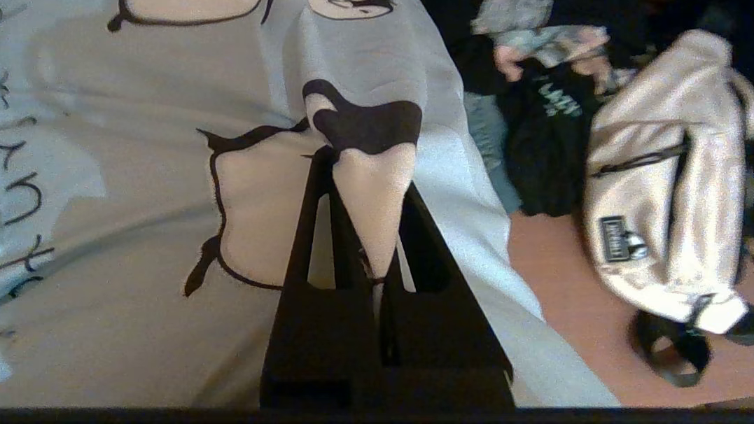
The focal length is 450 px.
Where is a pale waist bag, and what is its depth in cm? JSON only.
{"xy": [677, 125], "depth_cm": 41.3}
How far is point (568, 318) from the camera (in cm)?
49.0
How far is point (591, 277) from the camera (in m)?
0.503
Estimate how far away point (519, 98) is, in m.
0.452
